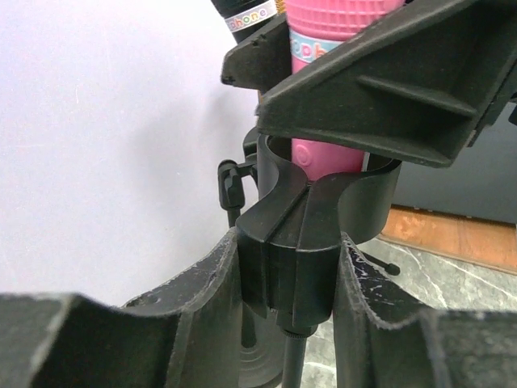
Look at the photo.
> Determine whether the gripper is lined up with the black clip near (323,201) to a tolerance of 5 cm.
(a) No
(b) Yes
b
